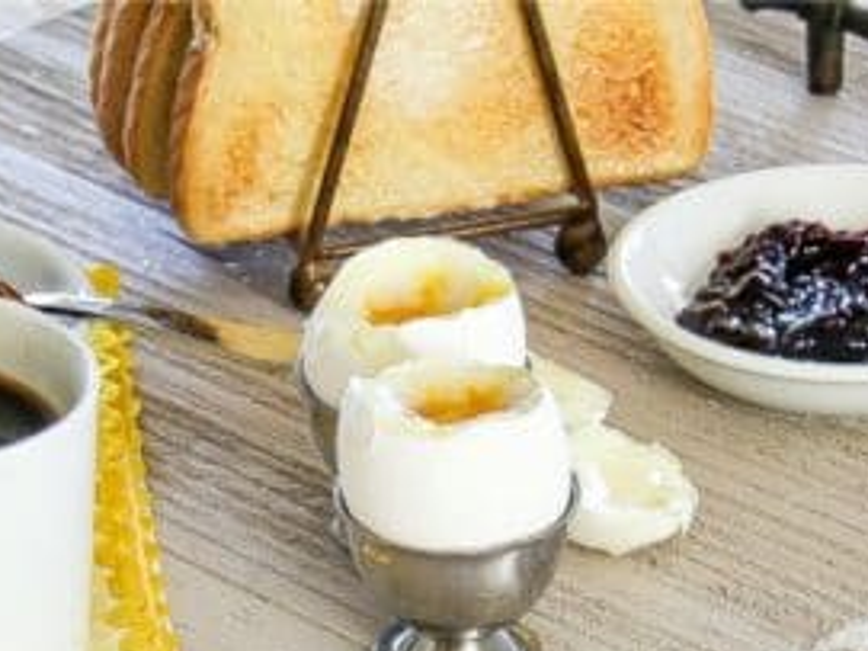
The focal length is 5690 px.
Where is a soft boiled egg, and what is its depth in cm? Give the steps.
Location: (453, 453)
Endpoints: (337, 440), (568, 469)
Size in pixels = sqrt((568 - 337)^2 + (469 - 440)^2) = 233 px
True size: about 4.4 cm
Depth = focal length * true size / size in pixels = 5690 * 4.4 / 233 = 107.5 cm
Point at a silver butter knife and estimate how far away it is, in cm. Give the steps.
Location: (180, 322)
Endpoints: (24, 296), (299, 347)
Size in pixels = sqrt((299 - 24)^2 + (347 - 296)^2) = 280 px
True size: about 5.9 cm
Depth = focal length * true size / size in pixels = 5690 * 5.9 / 280 = 119.9 cm
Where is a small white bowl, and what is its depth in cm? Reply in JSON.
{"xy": [837, 200], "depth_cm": 125.0}
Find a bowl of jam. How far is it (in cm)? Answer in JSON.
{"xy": [847, 283], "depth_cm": 120.7}
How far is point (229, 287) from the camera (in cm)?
125.1
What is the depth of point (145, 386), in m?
1.209
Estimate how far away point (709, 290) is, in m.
1.217
